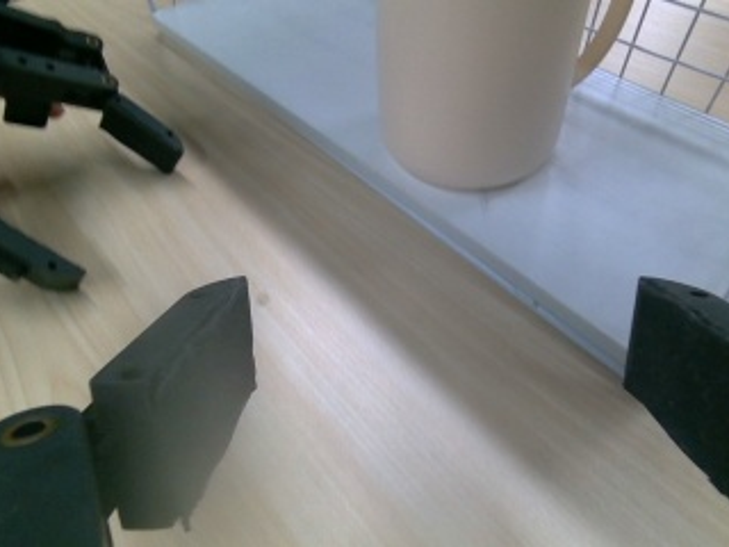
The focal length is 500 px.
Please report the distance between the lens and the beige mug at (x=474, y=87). Maybe 18.5 centimetres.
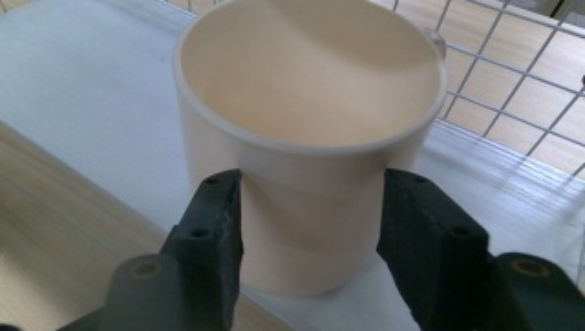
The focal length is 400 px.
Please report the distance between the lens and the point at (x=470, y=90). Maybe 29.5 centimetres.
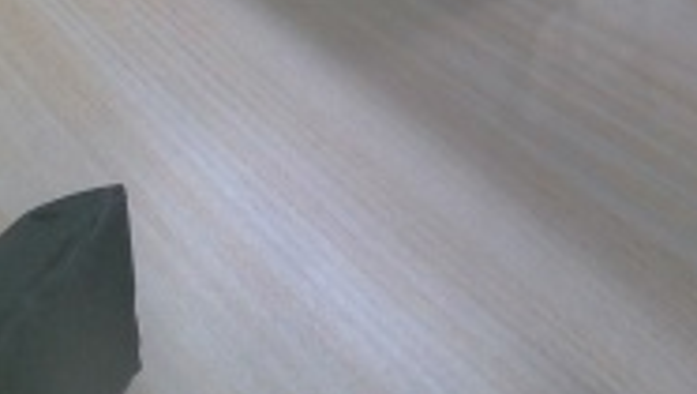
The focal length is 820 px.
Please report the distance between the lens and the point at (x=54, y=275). Maybe 7.9 centimetres.
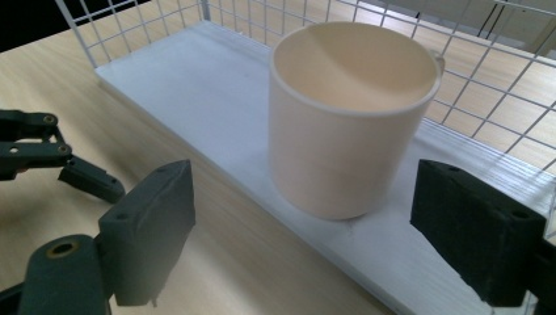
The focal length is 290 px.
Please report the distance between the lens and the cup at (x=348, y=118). Maybe 11.9 centimetres.
